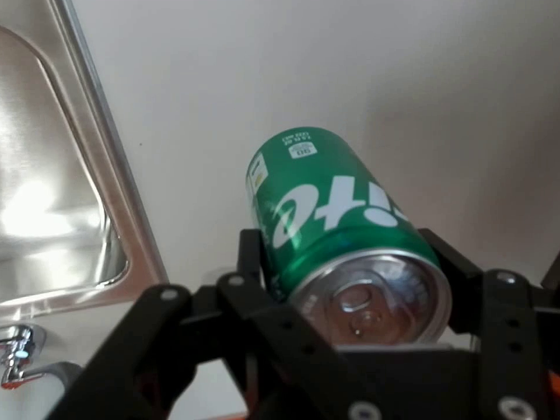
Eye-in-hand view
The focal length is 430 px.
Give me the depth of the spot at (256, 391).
Looking through the camera, the spot at (256, 391) is about 0.105 m away.
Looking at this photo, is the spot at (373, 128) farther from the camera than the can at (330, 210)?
yes
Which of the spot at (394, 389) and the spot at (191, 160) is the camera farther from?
From the camera's viewpoint, the farther of the spot at (394, 389) and the spot at (191, 160) is the spot at (191, 160).
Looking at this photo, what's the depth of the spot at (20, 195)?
The spot at (20, 195) appears at a camera distance of 0.406 m.
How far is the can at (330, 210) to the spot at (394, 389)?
In the real scene, the can at (330, 210) and the spot at (394, 389) are separated by 0.062 m, point to point.
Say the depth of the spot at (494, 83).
Relative to the camera, the spot at (494, 83) sits at a depth of 0.400 m.
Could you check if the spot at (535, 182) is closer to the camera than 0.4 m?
no
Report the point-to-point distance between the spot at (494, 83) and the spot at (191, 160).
A straight line from the spot at (494, 83) to the spot at (191, 160) would be 0.285 m long.
